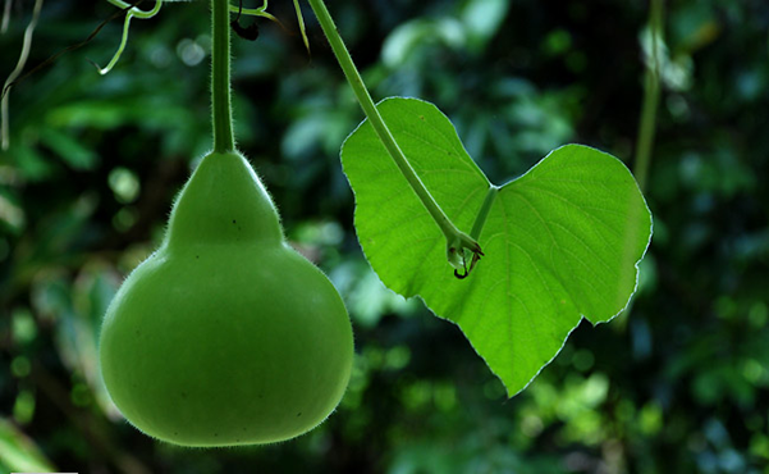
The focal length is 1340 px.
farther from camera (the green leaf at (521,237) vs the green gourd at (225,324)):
the green leaf
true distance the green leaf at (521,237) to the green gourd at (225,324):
20 cm
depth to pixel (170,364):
57 cm
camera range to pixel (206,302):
57 cm
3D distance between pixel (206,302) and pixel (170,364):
3 cm
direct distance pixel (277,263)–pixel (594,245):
18 cm
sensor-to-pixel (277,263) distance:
60 cm
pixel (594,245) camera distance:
69 cm
